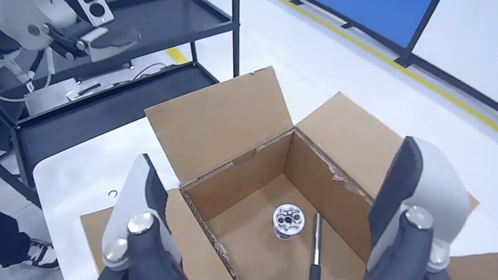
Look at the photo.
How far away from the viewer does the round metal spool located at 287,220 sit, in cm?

roughly 44.2 cm

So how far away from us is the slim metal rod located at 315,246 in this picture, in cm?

roughly 46.0 cm

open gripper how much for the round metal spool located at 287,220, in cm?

roughly 5.8 cm

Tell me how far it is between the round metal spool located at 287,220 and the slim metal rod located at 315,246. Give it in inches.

roughly 3.1 in

